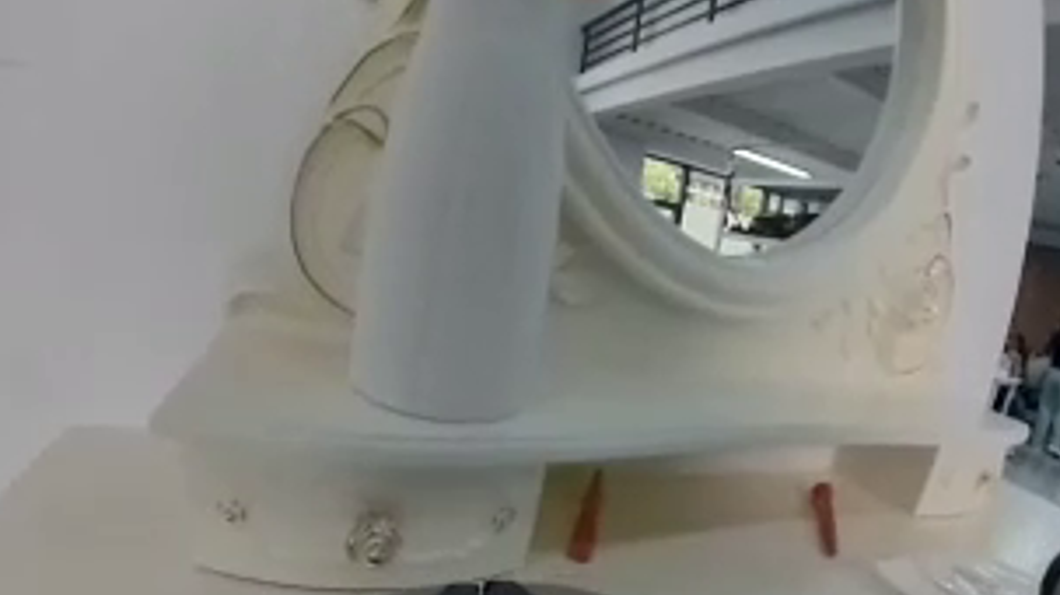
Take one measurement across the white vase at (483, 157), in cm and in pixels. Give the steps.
Physical span ≈ 7.8 cm
Opposite edges: (389, 145), (562, 167)
Span in pixels = √((562 - 389)² + (167 - 145)²) = 174 px
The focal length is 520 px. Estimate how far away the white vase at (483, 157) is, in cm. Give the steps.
Distance = focal length × physical span / span in pixels = 520 × 7.8 / 174 = 23.3 cm
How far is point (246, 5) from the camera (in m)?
0.276
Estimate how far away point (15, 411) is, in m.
0.303
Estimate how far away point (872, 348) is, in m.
0.459
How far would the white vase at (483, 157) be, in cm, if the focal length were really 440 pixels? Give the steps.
Distance = focal length × physical span / span in pixels = 440 × 7.8 / 174 = 19.7 cm
